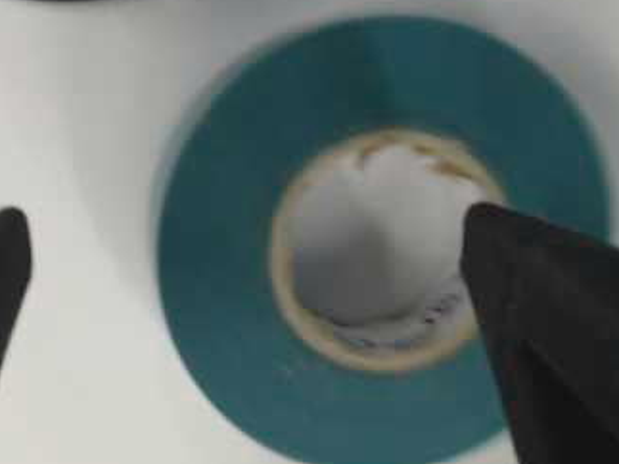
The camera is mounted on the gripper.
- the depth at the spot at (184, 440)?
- ~20.9 cm
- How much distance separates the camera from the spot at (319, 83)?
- ~18.1 cm
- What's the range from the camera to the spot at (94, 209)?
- ~20.0 cm
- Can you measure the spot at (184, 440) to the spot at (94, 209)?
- ~4.2 cm
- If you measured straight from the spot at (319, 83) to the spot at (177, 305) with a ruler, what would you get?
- ~3.9 cm
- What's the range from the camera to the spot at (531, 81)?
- ~18.6 cm
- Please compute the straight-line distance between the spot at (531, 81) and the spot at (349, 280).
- ~4.2 cm
